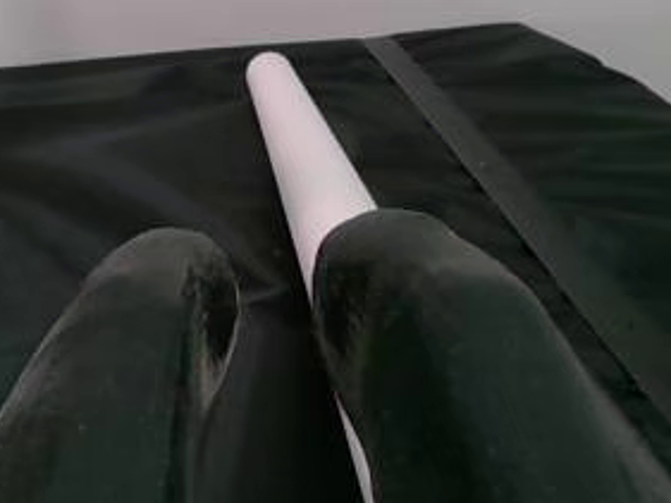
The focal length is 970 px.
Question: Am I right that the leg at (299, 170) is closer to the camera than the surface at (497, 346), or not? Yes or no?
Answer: no

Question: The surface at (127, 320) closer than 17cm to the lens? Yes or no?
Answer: yes

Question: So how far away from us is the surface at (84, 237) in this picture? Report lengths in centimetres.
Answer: 35.7cm

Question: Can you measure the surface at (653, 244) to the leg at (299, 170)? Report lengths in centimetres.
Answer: 12.3cm

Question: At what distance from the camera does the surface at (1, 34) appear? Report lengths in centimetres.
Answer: 55.3cm

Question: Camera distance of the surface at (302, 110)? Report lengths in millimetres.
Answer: 420mm

